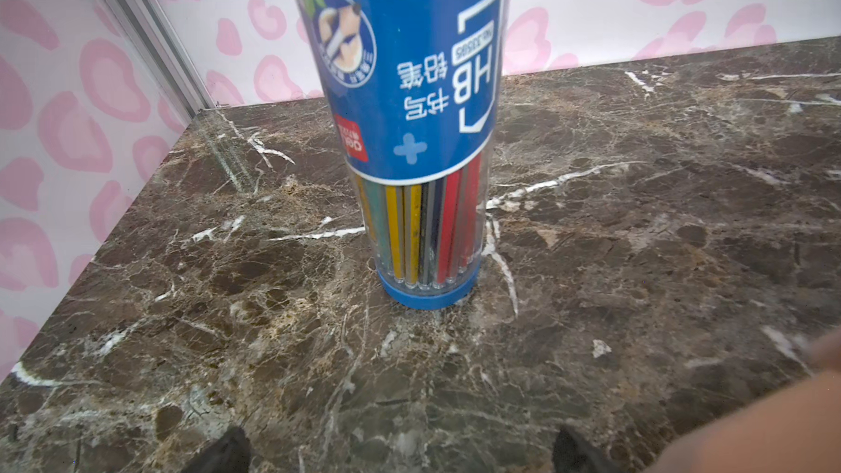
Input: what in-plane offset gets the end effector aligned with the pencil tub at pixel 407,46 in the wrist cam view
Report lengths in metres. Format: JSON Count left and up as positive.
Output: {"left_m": -0.002, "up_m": 0.099}
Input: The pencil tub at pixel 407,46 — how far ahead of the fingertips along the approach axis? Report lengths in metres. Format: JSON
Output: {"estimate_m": 0.037}
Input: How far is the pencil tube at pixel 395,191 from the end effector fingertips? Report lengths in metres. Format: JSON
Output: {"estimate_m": 0.083}
